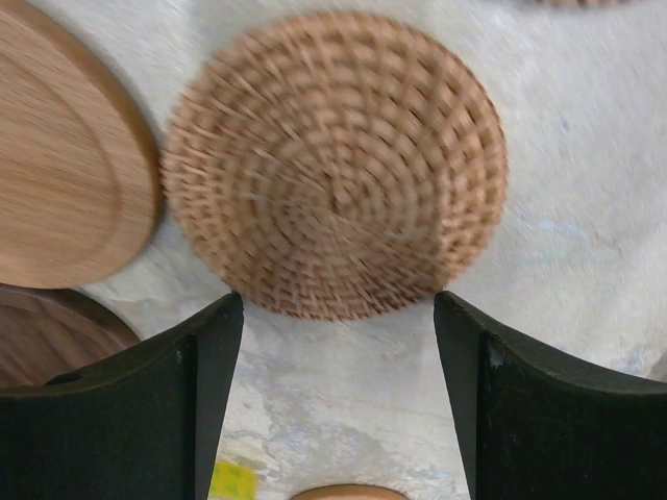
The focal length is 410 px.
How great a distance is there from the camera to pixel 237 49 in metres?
0.094

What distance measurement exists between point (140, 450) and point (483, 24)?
115 millimetres

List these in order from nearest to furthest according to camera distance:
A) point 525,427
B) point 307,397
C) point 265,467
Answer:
point 525,427, point 307,397, point 265,467

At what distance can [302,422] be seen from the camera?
0.209 metres

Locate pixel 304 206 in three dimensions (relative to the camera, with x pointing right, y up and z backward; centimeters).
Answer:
(-1.0, 1.4, -12.0)

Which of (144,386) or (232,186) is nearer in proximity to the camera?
(144,386)

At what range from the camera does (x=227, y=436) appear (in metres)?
0.217

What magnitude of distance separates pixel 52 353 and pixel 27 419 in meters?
0.136

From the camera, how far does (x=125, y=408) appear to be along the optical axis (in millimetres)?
70

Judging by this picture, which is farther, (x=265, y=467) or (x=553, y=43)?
(x=265, y=467)

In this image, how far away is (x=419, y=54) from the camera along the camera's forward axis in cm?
9.4

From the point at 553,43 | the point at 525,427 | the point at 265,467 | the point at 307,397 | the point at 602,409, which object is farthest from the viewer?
the point at 265,467

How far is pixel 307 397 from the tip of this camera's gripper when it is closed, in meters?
0.069

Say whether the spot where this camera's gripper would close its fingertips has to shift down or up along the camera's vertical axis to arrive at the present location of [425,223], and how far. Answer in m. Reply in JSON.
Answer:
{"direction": "up", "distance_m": 0.025}

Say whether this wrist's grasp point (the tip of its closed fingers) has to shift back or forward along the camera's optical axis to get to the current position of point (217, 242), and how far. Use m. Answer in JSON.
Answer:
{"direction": "back", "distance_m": 0.022}

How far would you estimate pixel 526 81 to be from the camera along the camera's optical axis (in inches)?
4.04

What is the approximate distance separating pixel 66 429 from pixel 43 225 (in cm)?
9.2

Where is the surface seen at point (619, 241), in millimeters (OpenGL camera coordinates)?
(94, 5, -136)

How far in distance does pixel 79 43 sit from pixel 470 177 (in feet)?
0.333

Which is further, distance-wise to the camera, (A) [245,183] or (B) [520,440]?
(A) [245,183]

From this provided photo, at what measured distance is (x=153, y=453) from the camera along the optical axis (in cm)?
8.0

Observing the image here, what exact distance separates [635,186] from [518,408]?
8.6cm

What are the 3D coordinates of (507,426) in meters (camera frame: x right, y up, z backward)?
(0.035, -0.036, -0.084)

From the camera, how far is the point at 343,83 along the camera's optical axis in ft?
0.324

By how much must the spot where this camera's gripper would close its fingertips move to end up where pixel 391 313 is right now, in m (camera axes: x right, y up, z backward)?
(0.021, -0.006, -0.007)

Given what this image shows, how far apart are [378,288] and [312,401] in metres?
0.086

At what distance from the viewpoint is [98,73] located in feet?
0.316
